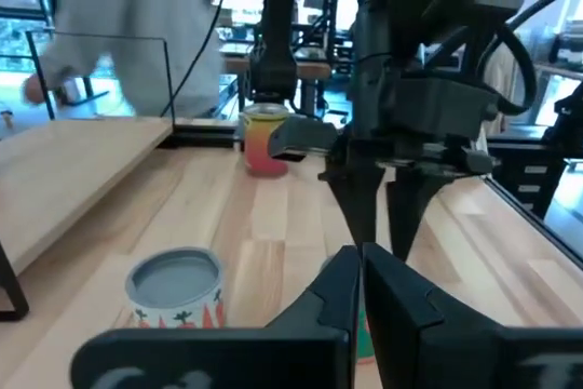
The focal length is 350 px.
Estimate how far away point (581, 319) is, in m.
0.31
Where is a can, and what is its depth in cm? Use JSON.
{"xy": [175, 280], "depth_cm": 25.5}
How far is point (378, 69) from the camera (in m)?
0.26
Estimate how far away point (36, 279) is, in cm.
31.2
